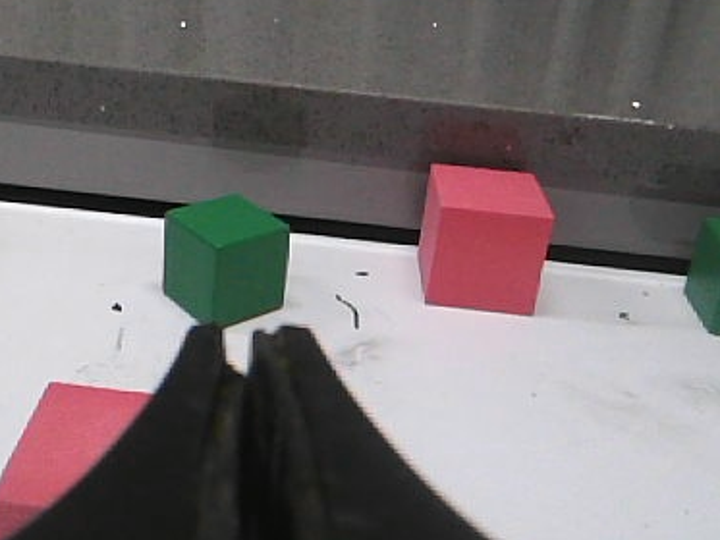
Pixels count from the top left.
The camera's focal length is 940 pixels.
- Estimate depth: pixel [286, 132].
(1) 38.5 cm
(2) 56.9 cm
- 2
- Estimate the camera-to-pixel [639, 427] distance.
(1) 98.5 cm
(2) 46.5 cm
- 2
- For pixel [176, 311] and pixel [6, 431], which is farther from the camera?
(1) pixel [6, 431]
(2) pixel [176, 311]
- 2
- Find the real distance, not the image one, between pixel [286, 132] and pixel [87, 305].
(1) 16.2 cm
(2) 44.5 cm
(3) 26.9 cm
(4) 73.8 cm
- 1
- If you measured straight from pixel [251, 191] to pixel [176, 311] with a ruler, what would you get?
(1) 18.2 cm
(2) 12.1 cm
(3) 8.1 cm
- 2
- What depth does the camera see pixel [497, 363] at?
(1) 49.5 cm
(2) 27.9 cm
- 1
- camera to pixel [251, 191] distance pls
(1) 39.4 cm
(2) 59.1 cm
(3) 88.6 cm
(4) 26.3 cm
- 2
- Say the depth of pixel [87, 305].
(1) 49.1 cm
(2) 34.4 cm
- 1
